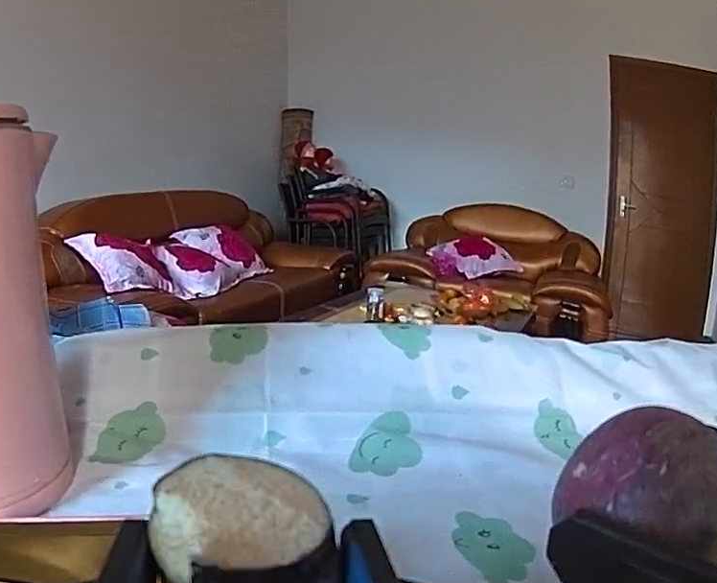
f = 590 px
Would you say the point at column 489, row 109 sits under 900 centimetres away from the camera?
yes
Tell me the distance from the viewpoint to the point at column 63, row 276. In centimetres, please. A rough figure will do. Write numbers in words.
two hundred twenty-three centimetres
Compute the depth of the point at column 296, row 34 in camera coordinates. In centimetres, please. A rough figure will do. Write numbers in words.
four hundred sixty-five centimetres
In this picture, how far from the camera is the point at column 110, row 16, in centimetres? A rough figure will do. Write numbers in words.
two hundred ninety centimetres
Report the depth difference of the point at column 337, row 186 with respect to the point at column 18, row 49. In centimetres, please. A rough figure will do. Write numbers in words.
one hundred eighty-nine centimetres
